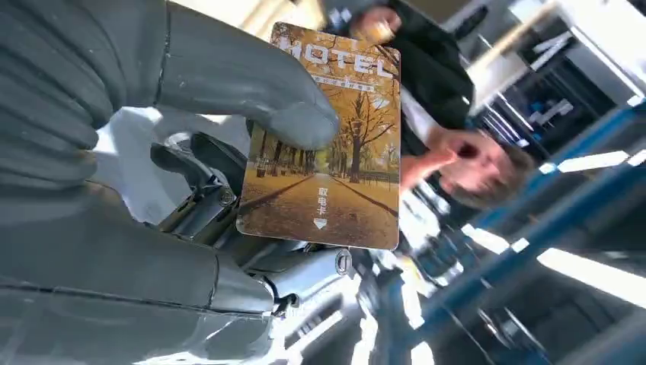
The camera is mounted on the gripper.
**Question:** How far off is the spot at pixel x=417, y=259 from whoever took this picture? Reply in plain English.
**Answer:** Approximately 2.11 m.

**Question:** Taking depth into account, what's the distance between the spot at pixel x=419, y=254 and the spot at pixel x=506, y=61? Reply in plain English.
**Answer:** My estimate is 2.09 m.

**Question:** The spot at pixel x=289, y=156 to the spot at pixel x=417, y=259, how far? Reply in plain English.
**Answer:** About 2.14 m.

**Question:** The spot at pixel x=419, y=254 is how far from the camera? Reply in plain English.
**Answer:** I'd estimate 2.09 m.

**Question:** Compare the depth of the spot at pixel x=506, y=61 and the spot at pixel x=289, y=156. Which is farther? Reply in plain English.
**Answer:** The spot at pixel x=506, y=61 lies farther out.

